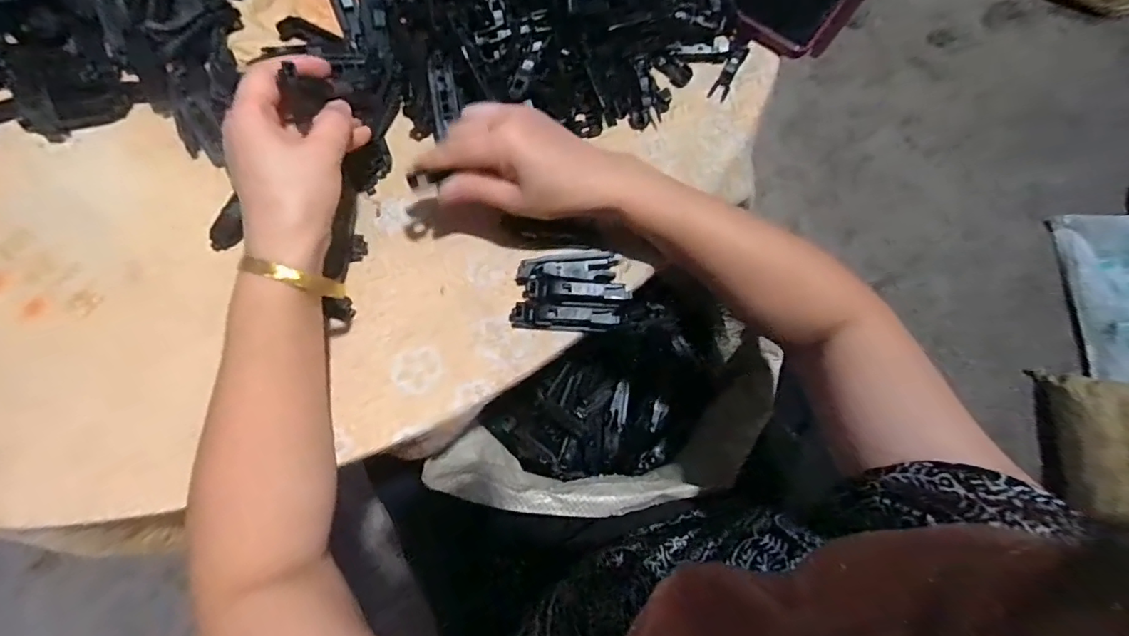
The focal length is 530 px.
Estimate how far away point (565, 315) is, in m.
0.370
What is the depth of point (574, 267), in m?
0.383
